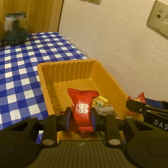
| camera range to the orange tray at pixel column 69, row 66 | 36cm |
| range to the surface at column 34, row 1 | 45cm |
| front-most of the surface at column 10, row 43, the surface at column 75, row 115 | the surface at column 75, row 115 |
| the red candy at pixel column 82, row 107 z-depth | 15cm |
